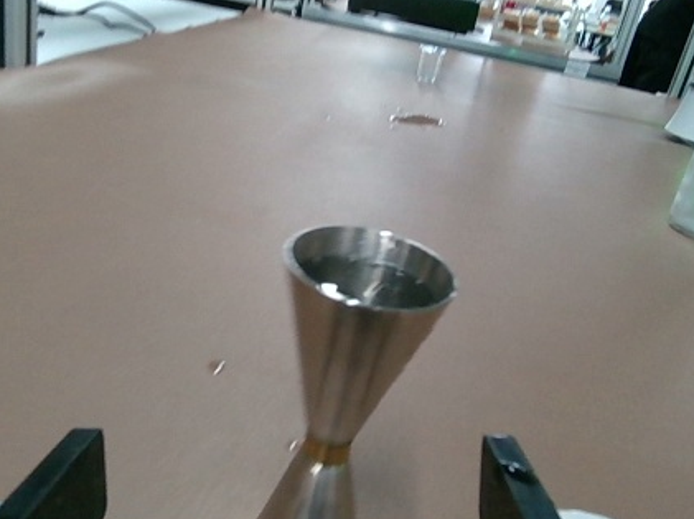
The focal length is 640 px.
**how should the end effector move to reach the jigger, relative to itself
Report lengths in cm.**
Right by 1.4 cm, up by 3.1 cm, forward by 0.2 cm

